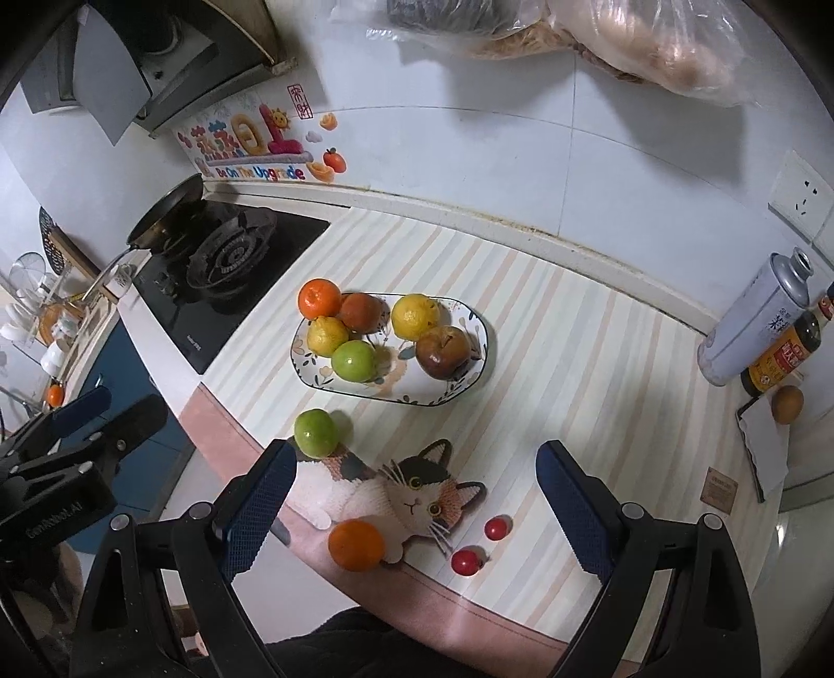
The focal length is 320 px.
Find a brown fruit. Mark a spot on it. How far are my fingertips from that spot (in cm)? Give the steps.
Where the fingertips would meet: at (417, 443), depth ≈ 12.9 cm
Brown fruit: at (444, 349), depth ≈ 36.2 cm
Ahead = object depth − fingertip depth = 36.2 − 12.9 = 23.3 cm
Right of the fingertips ≈ 3.2 cm
Down from the fingertips ≈ -4.2 cm
Total distance = √(ahead² + right² + down²) = √(23.3² + 3.2² + (-4.2)²) = 23.9 cm
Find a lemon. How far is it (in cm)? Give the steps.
Position in the image: (415, 314)
Opposite edges: (393, 331), (433, 300)
Size in pixels = √((433 − 393)² + (331 − 300)²) = 51 px
Real size ≈ 6.4 cm
Depth = focal length × real size / size in pixels = 320 × 6.4 / 51 = 40.2 cm
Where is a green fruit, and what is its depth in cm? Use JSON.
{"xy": [317, 434], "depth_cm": 35.8}
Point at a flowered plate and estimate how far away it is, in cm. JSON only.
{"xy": [401, 382], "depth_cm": 41.2}
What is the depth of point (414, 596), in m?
0.290
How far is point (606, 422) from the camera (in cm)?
34.4
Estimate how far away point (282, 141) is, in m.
0.557
